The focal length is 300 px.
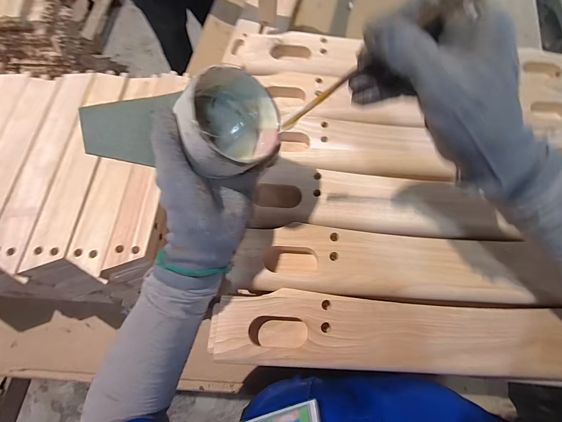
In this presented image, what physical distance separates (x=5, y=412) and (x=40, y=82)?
1.38m

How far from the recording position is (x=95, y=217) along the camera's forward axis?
14.92 inches

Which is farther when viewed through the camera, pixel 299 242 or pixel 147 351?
pixel 299 242

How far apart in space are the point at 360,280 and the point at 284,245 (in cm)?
9.0

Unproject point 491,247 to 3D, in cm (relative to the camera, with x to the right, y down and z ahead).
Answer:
(23.5, 4.1, 31.2)

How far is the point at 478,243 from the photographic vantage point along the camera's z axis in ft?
1.03

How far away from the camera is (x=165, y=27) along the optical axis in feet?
3.72

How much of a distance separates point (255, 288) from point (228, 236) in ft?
0.26

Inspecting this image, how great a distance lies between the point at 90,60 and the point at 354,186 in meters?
1.79

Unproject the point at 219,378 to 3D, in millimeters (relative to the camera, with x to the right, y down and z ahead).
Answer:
(-112, 311, 547)

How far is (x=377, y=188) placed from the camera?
350mm

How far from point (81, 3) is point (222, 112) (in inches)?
89.41

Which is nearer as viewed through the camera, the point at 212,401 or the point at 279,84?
the point at 279,84

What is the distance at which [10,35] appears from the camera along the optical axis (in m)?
1.35

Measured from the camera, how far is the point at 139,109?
0.845 ft

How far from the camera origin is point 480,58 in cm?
16.3

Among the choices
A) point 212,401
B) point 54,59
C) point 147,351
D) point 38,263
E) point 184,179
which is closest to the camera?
point 184,179

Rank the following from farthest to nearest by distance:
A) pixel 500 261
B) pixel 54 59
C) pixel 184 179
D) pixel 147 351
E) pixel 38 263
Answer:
pixel 54 59 > pixel 38 263 > pixel 500 261 > pixel 147 351 > pixel 184 179

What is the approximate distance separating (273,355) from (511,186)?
0.794 ft

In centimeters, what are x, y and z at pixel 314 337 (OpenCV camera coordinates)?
(3.4, 12.7, 28.8)

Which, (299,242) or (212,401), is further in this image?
(212,401)

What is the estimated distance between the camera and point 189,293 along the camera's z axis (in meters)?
0.27

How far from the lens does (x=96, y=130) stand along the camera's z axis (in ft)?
0.79
